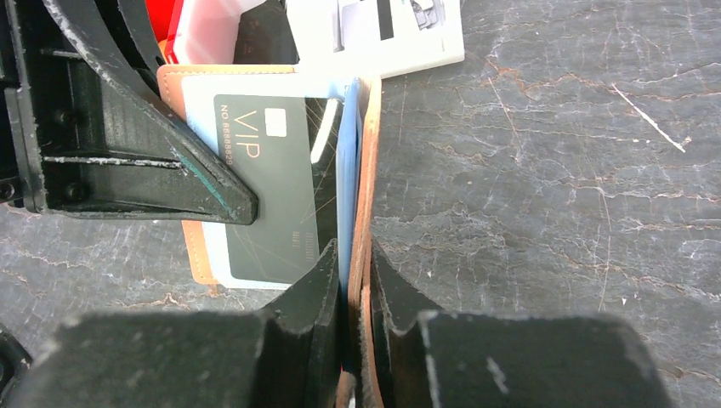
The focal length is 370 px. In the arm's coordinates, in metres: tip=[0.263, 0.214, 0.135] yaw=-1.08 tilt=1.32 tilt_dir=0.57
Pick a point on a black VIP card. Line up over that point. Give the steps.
Black VIP card: pixel (276, 129)
Where the gripper would land: (407, 298)
Gap right in the picture ≈ -0.025 m
Gap up in the picture ≈ 0.043 m
Picture right, in the arm's axes = (cos(yaw), sin(yaw)) = (cos(-1.08), sin(-1.08)) = (0.471, -0.882)
Picture up, in the arm's axes = (-sin(yaw), cos(yaw)) = (0.882, 0.471)
Move = gap right × picture right + gap up × picture up = -0.025 × (0.471, -0.882) + 0.043 × (0.882, 0.471) = (0.026, 0.042) m
Target = tip + move = (0.263, 0.214) + (0.026, 0.042) = (0.289, 0.256) m
Distance to move = √(0.026² + 0.042²) = 0.049 m
Lined up before the move (within 0.02 m)? 0.049 ≥ 0.02, so no
